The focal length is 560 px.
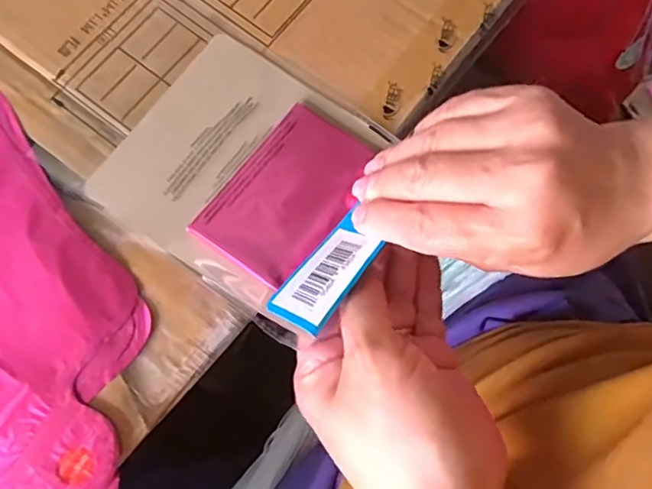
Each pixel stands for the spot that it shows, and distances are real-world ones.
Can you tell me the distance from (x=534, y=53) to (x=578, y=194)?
0.475m

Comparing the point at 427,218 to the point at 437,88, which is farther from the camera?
the point at 437,88

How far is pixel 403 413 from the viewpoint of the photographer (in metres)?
0.199

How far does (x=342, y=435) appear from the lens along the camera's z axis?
0.214 meters

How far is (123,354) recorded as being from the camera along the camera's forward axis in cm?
26.2

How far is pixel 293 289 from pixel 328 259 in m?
0.021

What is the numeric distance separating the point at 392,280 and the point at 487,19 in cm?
16.3

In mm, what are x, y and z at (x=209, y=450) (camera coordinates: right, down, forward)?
(-107, 189, 510)

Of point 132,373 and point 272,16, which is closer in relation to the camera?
point 132,373

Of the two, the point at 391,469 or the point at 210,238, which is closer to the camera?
the point at 391,469

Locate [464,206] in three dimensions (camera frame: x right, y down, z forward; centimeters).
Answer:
(5.4, -1.5, 21.7)

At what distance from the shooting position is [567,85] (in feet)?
2.212

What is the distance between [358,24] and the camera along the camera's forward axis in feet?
1.021

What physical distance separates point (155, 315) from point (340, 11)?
0.193 meters

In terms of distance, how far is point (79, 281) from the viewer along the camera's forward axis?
268 millimetres

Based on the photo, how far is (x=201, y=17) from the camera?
12.16 inches

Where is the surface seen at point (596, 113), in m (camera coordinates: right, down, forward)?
(0.354, -0.172, 0.727)

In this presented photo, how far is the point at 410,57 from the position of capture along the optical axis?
306mm

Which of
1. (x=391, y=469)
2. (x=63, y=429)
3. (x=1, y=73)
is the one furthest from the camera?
(x=1, y=73)

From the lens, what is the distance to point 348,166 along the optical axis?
28.0 cm

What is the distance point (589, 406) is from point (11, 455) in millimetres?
257

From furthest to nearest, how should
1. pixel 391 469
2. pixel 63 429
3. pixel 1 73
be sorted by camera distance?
pixel 1 73, pixel 63 429, pixel 391 469

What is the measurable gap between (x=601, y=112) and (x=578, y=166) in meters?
0.591
